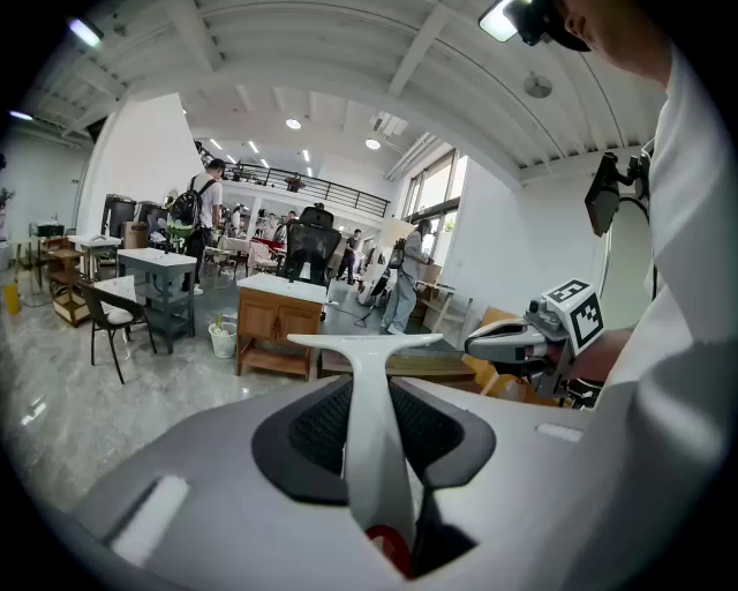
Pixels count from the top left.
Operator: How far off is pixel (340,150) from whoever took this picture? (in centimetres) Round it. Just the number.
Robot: 555
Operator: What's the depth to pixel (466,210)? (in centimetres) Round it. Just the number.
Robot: 279
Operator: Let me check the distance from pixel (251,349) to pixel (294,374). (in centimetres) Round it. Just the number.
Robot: 46
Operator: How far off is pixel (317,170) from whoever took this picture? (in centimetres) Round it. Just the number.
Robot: 580
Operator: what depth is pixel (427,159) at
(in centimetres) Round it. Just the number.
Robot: 471
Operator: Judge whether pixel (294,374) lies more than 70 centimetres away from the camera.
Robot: yes
